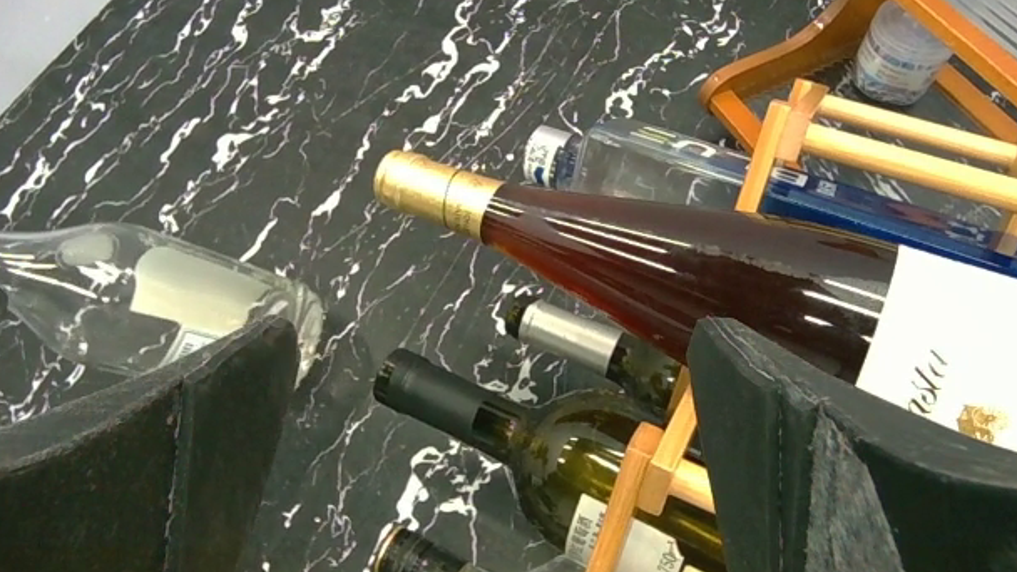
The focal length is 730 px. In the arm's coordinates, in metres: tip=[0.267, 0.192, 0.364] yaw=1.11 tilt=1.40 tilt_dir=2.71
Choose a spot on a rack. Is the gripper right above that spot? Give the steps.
Rack: at (925, 164)
Spot straight below the gripper: (580, 493)
Offset right in the image ≈ 0.145 m
Offset up in the image ≈ 0.106 m
Image right, in the arm's axes = (cos(yaw), sin(yaw)) = (cos(1.11), sin(1.11)) = (0.445, 0.896)
Image up, in the arm's axes = (-sin(yaw), cos(yaw)) = (-0.896, 0.445)
Move = offset right × image right + offset up × image up = 0.145 × (0.445, 0.896) + 0.106 × (-0.896, 0.445) = (-0.030, 0.177) m
Goal = tip + move = (0.267, 0.192) + (-0.030, 0.177) = (0.237, 0.369) m
Length of the move = √((-0.030)² + 0.177²) = 0.180 m
Lined up (within 0.02 m)? 0.180 ≥ 0.02, so no
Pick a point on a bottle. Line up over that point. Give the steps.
Bottle: at (656, 265)
Spot straight below the gripper: (580, 493)
Offset right in the image ≈ 0.038 m
Offset up in the image ≈ 0.071 m
Image right, in the arm's axes = (cos(yaw), sin(yaw)) = (cos(1.11), sin(1.11)) = (0.445, 0.896)
Image up, in the arm's axes = (-sin(yaw), cos(yaw)) = (-0.896, 0.445)
Move = offset right × image right + offset up × image up = 0.038 × (0.445, 0.896) + 0.071 × (-0.896, 0.445) = (-0.047, 0.066) m
Goal = tip + move = (0.267, 0.192) + (-0.047, 0.066) = (0.220, 0.258) m
Length of the move = √((-0.047)² + 0.066²) = 0.081 m
Already lined up (within 0.02 m)? 0.081 ≥ 0.02, so no
